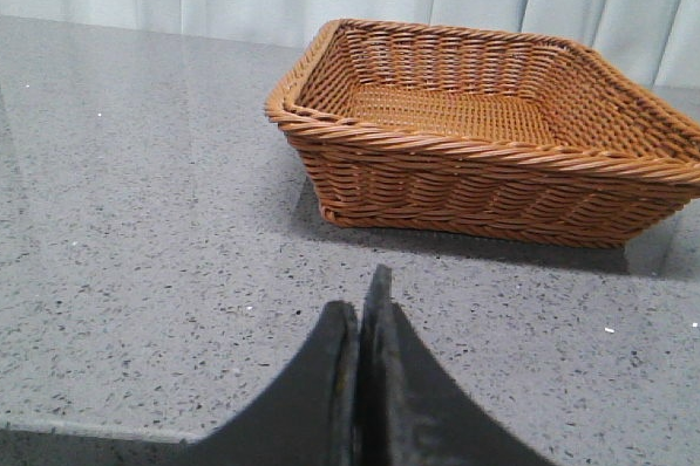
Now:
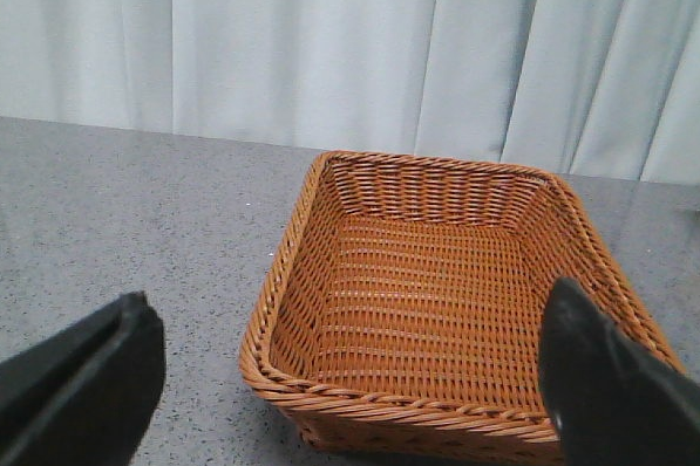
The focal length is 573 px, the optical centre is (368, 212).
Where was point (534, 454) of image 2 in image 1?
[567, 211]
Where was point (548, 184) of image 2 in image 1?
[566, 48]
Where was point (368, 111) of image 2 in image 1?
[379, 9]
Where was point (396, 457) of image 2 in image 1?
[423, 234]
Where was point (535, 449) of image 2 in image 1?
[569, 196]
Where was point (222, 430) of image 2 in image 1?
[244, 210]
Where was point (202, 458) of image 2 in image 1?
[224, 226]
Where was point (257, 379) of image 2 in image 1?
[282, 115]
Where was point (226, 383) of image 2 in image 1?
[246, 183]
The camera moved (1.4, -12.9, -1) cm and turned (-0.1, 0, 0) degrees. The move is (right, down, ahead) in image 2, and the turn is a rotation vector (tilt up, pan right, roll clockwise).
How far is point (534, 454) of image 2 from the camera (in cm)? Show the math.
Same point in image 1: (567, 211)
Lens distortion: small
Corrected for the turn = (567, 211) rotated by (0.1, 0, 0) degrees = (567, 210)
Parallax in y = 210 - 454 = -244 px
Pixels from centre = 210 - 212 = -2 px
Depth = (focal length × move down - pixels from centre × move ahead) / parallax = (573 × (-12.9) - (-2) × (-1)) / (-244) = (-7391.7 - 2) / (-244) = -7393.7 / (-244) = 30.3 cm
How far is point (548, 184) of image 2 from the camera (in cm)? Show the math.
Same point in image 1: (566, 48)
Lens distortion: small
Corrected for the turn = (566, 48) rotated by (0.1, 0, 0) degrees = (566, 47)
Parallax in y = 47 - 184 = -137 px
Pixels from centre = 47 - 212 = -165 px
Depth = (focal length × move down - pixels from centre × move ahead) / parallax = (573 × (-12.9) - (-165) × (-1)) / (-137) = (-7391.7 - 165) / (-137) = -7556.7 / (-137) = 55.2 cm
